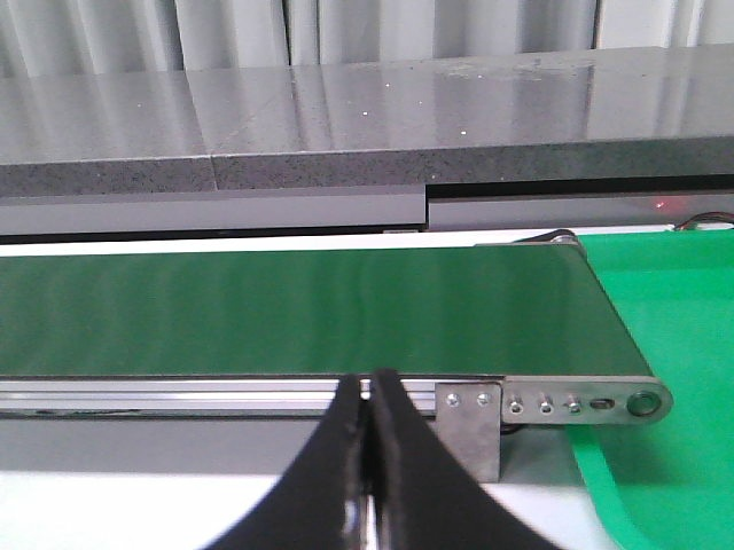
In its own frame, the gripper should go toward the green tray near (658, 478) by 15.5 centimetres right and 14.7 centimetres down.
